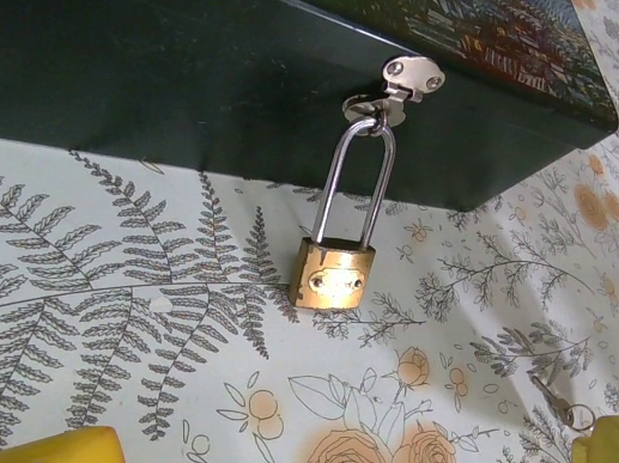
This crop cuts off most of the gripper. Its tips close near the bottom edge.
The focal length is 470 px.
Please give the horizontal and the vertical move that line up the jaws with the Starry Night box @ x=196, y=84. I need it in mm. Spell it out.
Answer:
left forty-six millimetres, up sixty-three millimetres
Can you tell how far the key @ x=553, y=400 is from the camera in mm? Spell it out.
Answer:
two hundred fifty millimetres
Left of the end effector or right of it, where's the key @ x=553, y=400?
Answer:
right
Does the hand's line of travel pass the small brass padlock @ x=333, y=274 at a distance of 20 millimetres or less?
Answer:
yes
